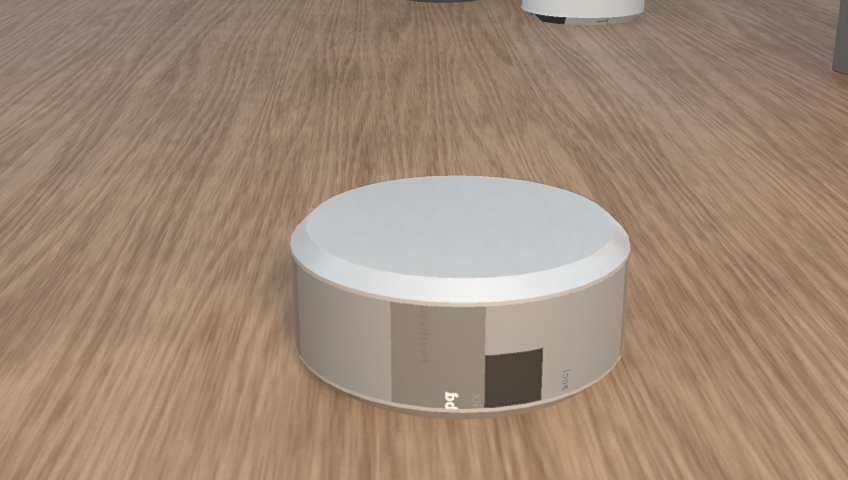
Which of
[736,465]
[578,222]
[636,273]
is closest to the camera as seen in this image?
[736,465]

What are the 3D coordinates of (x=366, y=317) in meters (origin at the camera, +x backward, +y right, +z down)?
(-0.249, -0.013, 0.017)

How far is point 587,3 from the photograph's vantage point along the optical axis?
75.2 centimetres

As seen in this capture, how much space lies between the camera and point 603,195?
0.412 metres

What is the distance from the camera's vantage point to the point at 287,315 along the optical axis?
0.311m

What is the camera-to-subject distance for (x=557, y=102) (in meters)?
0.550

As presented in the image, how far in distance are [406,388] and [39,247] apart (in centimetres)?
16.7

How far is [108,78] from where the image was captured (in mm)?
607

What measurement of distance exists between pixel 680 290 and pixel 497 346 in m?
0.101

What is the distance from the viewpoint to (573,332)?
0.830 ft

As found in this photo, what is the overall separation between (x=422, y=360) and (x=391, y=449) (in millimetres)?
21

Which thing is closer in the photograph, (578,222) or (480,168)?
(578,222)

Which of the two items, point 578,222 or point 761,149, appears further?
point 761,149

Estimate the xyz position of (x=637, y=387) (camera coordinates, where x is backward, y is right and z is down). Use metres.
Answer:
(-0.271, 0.052, 0.036)

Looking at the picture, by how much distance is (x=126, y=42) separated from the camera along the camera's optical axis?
0.709m

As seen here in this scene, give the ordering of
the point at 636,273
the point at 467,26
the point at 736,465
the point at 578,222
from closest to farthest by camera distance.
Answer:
the point at 736,465 < the point at 578,222 < the point at 636,273 < the point at 467,26

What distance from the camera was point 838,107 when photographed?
539 millimetres

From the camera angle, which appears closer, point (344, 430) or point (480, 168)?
point (344, 430)

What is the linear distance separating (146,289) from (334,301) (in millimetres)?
97

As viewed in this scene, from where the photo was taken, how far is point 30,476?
0.234 meters

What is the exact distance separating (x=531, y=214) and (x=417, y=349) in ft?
0.184

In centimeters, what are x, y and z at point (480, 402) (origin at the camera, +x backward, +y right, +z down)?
(-25.0, 1.3, 3.6)

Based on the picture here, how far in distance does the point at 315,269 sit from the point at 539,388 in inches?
2.29
